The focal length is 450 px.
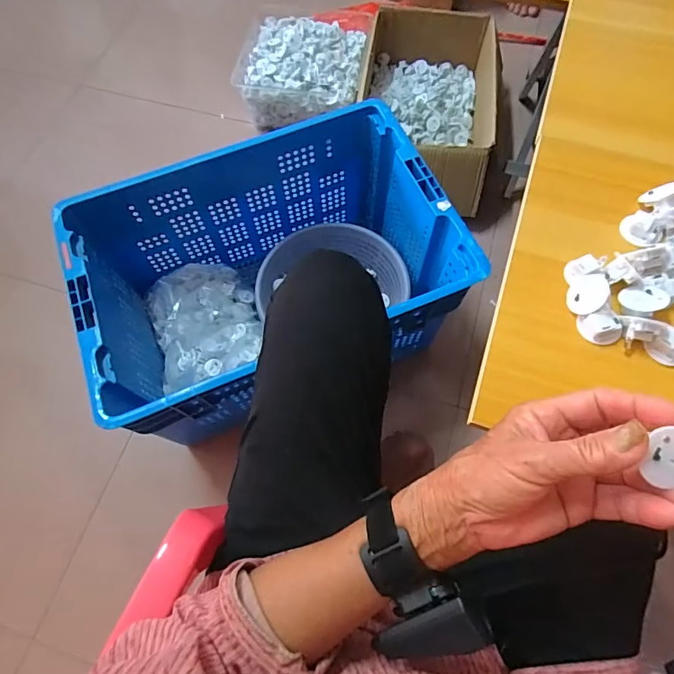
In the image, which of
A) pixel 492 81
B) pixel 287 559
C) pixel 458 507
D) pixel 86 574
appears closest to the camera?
pixel 458 507

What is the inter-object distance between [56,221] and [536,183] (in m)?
0.68

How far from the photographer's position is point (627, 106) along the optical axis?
1.523ft

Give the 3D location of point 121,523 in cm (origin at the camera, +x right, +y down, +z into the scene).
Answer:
(-40.2, 34.8, 83.1)

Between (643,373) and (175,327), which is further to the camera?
(175,327)

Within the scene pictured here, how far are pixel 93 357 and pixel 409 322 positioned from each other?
1.515 feet

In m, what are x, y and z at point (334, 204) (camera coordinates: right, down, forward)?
(-0.006, -0.288, 0.965)

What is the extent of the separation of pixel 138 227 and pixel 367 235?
0.43 m

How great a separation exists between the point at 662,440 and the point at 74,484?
1336 mm

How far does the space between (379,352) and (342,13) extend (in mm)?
1174

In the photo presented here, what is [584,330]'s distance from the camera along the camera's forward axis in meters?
0.35

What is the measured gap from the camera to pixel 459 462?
10.87 inches

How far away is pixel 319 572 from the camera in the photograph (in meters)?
0.30

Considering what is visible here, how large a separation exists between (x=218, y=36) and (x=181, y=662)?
2.53 m

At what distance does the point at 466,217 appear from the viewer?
3.275 ft

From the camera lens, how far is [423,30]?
3.740 ft

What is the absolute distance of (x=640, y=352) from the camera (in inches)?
13.61

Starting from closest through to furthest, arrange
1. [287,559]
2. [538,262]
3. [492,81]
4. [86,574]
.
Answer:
[287,559], [538,262], [86,574], [492,81]

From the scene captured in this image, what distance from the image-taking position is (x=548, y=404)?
28.0cm

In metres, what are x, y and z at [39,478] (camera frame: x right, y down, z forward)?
(-0.747, 0.355, 1.120)

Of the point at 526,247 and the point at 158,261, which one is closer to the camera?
the point at 526,247

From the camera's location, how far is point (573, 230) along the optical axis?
1.283ft
